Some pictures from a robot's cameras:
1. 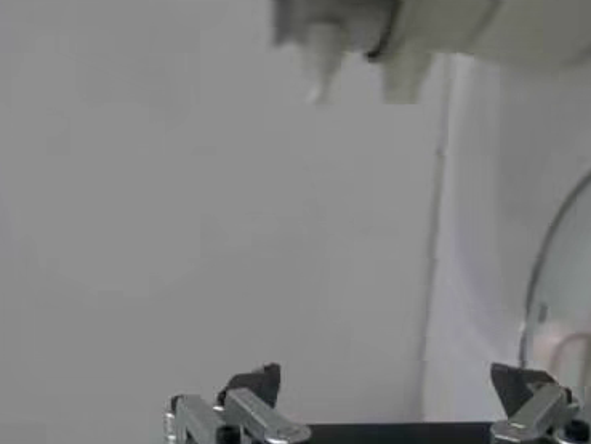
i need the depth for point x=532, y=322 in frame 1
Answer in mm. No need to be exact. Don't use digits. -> three hundred ninety-nine millimetres
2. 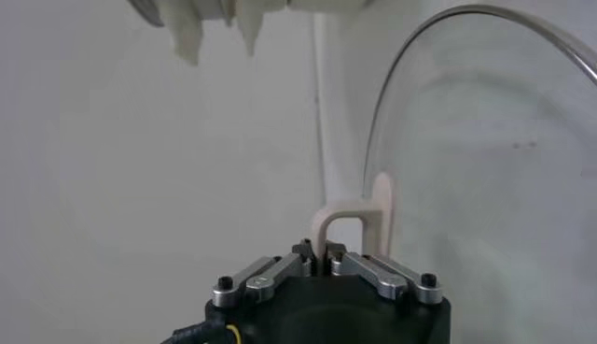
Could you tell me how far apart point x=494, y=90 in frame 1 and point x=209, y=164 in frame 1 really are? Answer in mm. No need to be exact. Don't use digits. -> three hundred forty-nine millimetres
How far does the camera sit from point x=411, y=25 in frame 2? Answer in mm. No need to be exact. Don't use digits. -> two hundred thirty-nine millimetres
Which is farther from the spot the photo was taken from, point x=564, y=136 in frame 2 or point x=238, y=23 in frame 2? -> point x=238, y=23 in frame 2
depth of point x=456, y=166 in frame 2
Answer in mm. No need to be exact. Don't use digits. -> two hundred one millimetres
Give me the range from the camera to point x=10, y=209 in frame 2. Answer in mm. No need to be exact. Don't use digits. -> five hundred fifty-five millimetres
